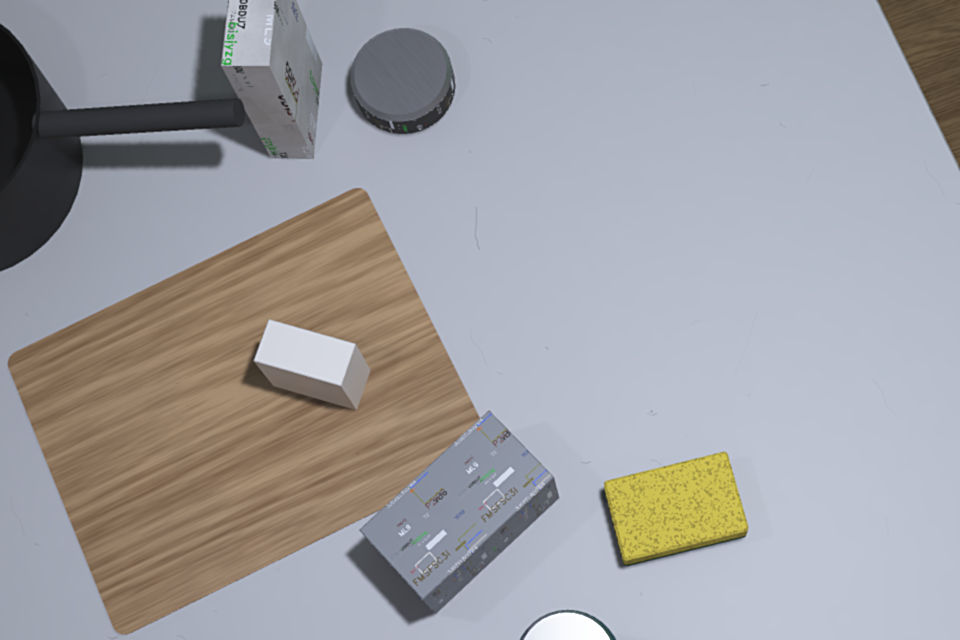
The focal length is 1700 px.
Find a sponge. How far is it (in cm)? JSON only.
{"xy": [676, 508], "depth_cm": 127.9}
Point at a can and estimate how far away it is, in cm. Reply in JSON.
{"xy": [403, 81], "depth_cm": 140.1}
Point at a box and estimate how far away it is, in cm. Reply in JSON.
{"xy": [312, 364], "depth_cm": 129.1}
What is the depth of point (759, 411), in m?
1.32
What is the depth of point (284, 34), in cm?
130.6
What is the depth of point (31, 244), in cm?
141.1
